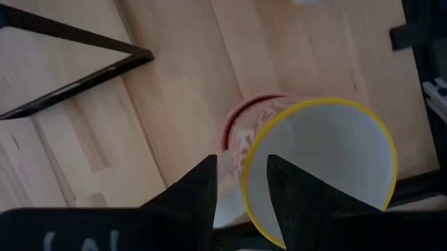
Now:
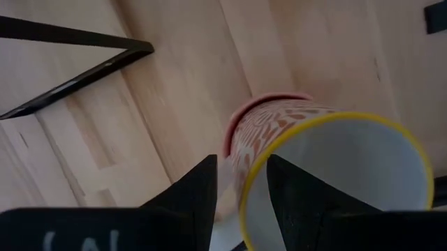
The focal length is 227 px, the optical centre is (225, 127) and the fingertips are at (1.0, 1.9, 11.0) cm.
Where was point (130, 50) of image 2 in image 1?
[133, 56]
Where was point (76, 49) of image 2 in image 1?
[81, 50]
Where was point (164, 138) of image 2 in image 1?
[160, 142]
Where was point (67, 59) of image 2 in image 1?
[72, 61]
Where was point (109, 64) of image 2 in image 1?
[113, 68]
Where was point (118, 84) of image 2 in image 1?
[118, 90]
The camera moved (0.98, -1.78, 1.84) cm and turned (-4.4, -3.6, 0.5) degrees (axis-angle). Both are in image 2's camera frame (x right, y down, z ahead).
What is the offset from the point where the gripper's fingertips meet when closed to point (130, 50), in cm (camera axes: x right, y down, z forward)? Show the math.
Match in image 1: (133, 56)
Lens distortion: small
With the camera's turn undone = (133, 56) rotated by (4.4, 3.6, -0.5) degrees = (146, 39)
Shift in x = 146 - 130 = 16 px
Pixels from centre = 146 - 225 = -79 px
Depth = (focal length · move right - pixels from centre · move ahead) / shift = (227 · 0.98 - (-79) · 1.84) / 16 = (222.46 - (-145.36)) / 16 = 367.82 / 16 = 23.0 cm
Right of the camera = (x - centre x) · depth / focal length = (130 - 225) · 23.0 / 227 = -9.6 cm
Down from the camera = (y - centre y) · depth / focal length = (50 - 127) · 23.0 / 227 = -7.8 cm
From the fingertips = (right, down, depth) - fingertips = (-9.6, -7.8, 23.0) - (1.0, 1.9, 11.0) = (-10.6, -9.7, 12.0) cm
Between the fingers? no
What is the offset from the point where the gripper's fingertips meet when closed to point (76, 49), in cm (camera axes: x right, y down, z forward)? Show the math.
Match in image 1: (81, 50)
Lens distortion: small
With the camera's turn undone = (81, 50) rotated by (4.4, 3.6, -0.5) degrees = (96, 35)
Shift in x = 96 - 76 = 20 px
Pixels from centre = 96 - 225 = -129 px
Depth = (focal length · move right - pixels from centre · move ahead) / shift = (227 · 0.98 - (-129) · 1.84) / 20 = (222.46 - (-237.36)) / 20 = 459.82 / 20 = 23.0 cm
Right of the camera ≈ -15.3 cm
Down from the camera ≈ -8.1 cm
From the fingertips = (right, down, depth) - fingertips = (-15.3, -8.1, 23.0) - (1.0, 1.9, 11.0) = (-16.3, -10.0, 12.0) cm
Between the fingers? no
